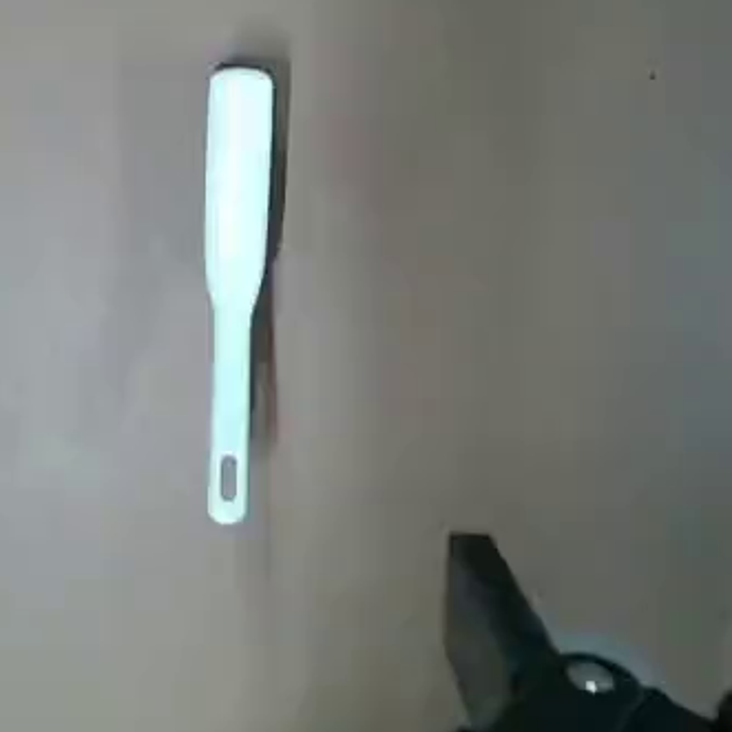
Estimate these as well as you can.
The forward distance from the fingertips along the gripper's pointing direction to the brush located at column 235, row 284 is 38.5 cm.
